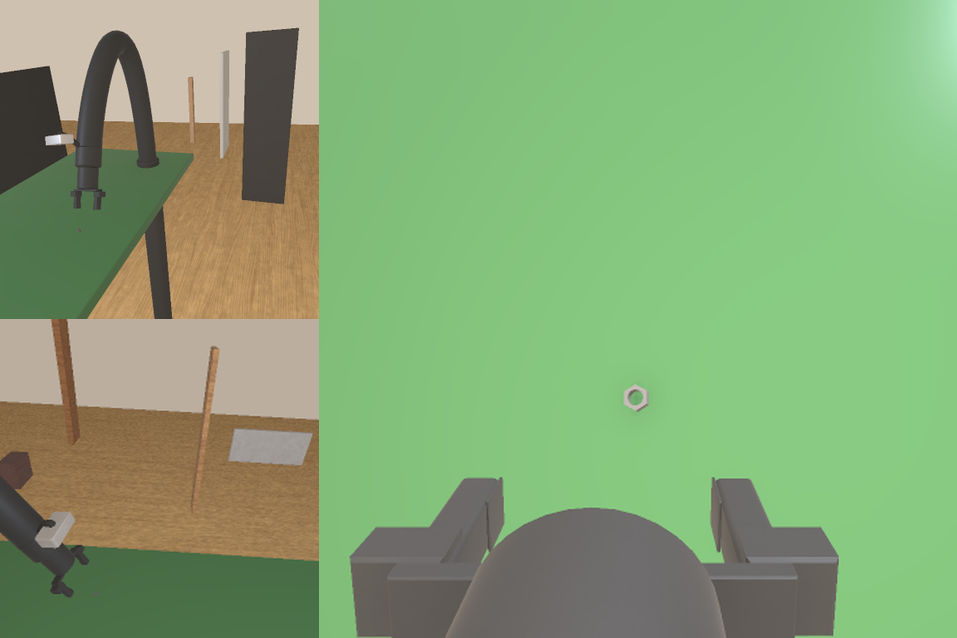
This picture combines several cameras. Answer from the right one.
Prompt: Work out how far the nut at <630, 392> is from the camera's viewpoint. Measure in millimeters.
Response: Roughly 227 mm

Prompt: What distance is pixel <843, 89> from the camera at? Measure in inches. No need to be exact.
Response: Roughly 10 in

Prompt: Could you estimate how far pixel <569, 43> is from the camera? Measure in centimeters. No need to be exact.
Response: Roughly 29 cm

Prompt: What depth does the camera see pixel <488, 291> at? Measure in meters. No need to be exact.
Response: Roughly 0.26 m

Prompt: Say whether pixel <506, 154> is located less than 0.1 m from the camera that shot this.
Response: No

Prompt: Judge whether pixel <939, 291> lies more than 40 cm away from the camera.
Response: No

